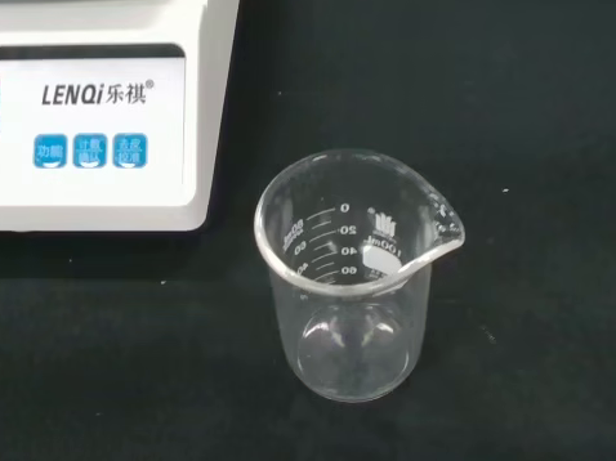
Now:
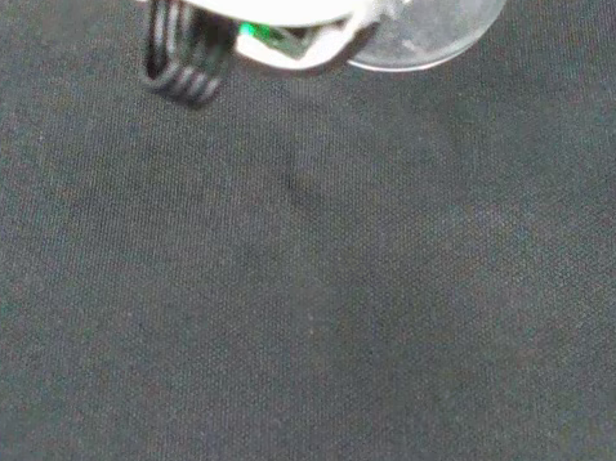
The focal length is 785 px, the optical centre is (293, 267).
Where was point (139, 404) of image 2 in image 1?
out of view
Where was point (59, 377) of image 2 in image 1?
out of view
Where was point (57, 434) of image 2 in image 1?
out of view
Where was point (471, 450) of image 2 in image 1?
out of view
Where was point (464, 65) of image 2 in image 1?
[397, 398]
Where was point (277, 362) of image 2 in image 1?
out of view
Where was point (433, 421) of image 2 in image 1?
out of view
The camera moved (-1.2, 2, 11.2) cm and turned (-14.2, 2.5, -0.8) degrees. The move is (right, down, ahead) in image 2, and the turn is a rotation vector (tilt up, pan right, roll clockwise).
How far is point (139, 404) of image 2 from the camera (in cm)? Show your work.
Match in image 1: out of view, so can't triangulate
Depth by eye: about 14.4 cm
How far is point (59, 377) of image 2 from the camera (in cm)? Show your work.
Match in image 1: out of view, so can't triangulate
Depth by eye: about 14.6 cm
